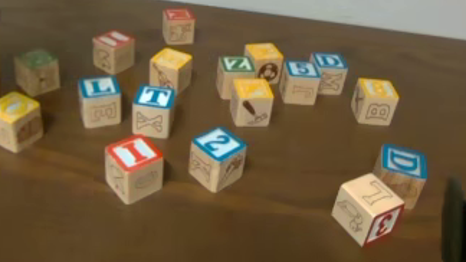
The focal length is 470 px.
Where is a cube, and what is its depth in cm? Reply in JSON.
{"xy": [367, 212], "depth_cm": 29.4}
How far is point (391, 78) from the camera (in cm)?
50.1
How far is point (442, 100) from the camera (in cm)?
47.3
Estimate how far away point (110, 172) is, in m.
0.32
